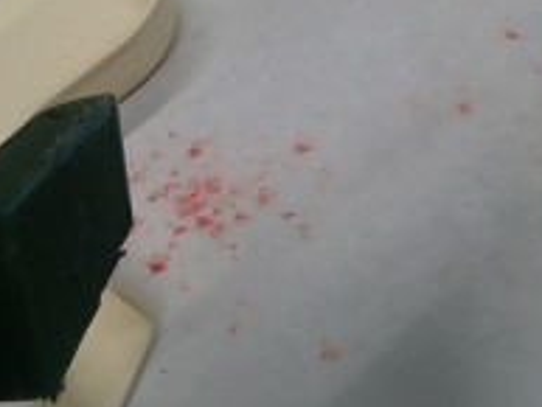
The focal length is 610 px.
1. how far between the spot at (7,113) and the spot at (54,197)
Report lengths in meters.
~0.143 m
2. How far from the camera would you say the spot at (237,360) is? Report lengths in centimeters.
~14.6 cm
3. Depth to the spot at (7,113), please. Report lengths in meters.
~0.210 m
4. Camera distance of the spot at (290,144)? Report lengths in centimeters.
~17.2 cm
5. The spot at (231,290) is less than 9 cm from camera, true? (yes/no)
No
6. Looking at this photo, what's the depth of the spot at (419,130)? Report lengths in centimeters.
~16.2 cm
